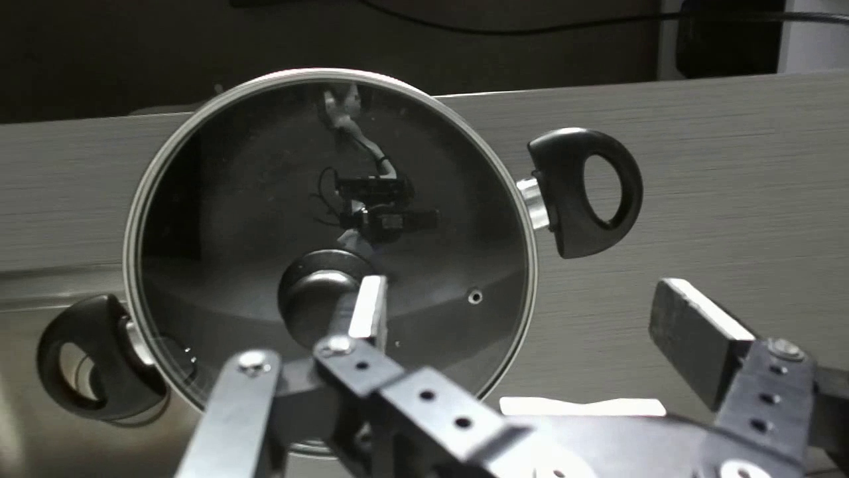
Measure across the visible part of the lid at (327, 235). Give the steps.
Physical size ≈ 23.9 cm
Edges: (125, 243), (530, 227)
Apparent size = √((530 - 125)² + (243 - 227)²) = 405 px
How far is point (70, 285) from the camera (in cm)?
40.1
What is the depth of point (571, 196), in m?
0.29
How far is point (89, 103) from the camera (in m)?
1.20
